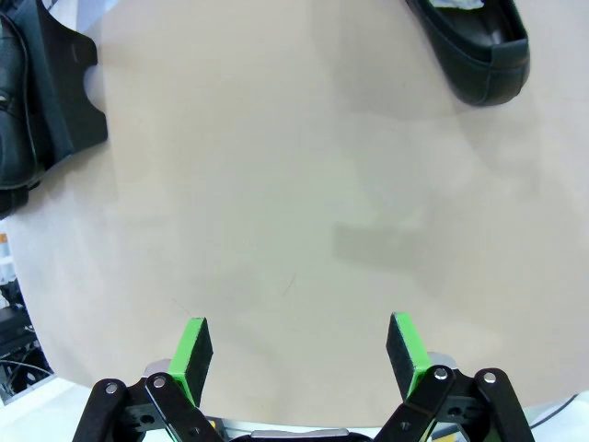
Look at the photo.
Of the surface at (192,302) and the surface at (282,203), which one is farther from the camera? Answer in a sentence.
I think the surface at (192,302).
Give the depth of the surface at (576,314) relative to the camera. Answer in a sentence.
It's about 22.6 centimeters away.
How far away from the viewer does the surface at (59,200) sit? Tell me briefly.
44.6 centimeters from the camera.
How far back from the lens is the surface at (415,125)? Tell me briefly.
25.7 centimeters, roughly.
How far back from the lens is the surface at (432,265)? Answer in a sentence.
That's 27.2 centimeters.
How far is the surface at (576,314) away from the surface at (192,302)? Tell me briefly.
About 41.3 centimeters, straight-line.
